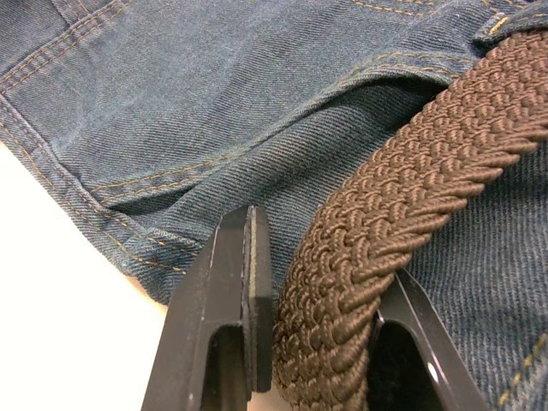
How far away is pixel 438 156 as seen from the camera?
69 mm

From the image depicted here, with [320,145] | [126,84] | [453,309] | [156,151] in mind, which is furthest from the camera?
[126,84]

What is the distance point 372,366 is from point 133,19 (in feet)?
0.691

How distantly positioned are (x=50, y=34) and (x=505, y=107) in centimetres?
23.4

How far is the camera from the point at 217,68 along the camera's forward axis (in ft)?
0.479

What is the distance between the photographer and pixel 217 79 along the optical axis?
0.142 metres

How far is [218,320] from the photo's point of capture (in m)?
0.057

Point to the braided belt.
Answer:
(377, 214)

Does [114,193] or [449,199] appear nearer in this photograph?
[449,199]

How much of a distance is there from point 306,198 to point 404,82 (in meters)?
0.047

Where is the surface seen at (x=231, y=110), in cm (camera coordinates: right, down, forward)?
(-1.6, -3.6, 13.0)

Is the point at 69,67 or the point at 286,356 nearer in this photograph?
the point at 286,356

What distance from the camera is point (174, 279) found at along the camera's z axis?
9.9cm

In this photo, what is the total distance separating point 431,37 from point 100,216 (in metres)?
0.127

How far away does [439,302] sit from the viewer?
0.274 feet

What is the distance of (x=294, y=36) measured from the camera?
139mm

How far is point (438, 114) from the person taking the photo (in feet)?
0.261

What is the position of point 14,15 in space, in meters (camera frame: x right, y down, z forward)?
(-0.154, -0.113, 0.200)
